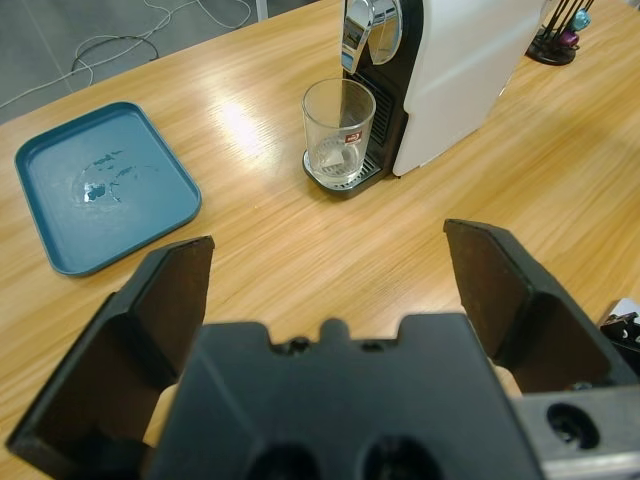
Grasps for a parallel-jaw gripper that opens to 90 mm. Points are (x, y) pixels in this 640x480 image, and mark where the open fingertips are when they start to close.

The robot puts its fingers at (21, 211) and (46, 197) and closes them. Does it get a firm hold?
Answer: Yes

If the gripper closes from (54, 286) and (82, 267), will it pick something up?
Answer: No

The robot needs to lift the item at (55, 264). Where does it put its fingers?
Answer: [[26, 219], [49, 207]]

